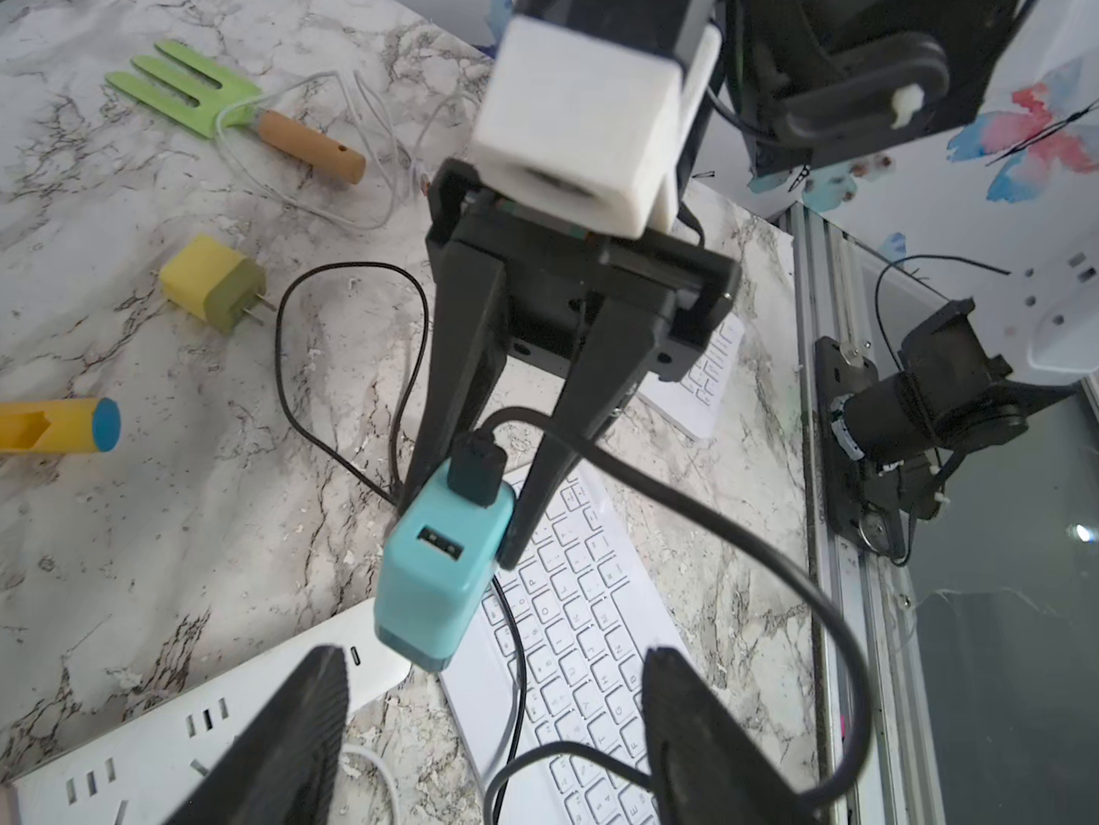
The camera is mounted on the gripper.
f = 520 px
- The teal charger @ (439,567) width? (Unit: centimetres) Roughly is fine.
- That'd be about 3 centimetres.
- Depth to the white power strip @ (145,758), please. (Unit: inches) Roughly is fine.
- About 8 inches.
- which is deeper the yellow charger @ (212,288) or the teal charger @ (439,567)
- That would be the yellow charger.
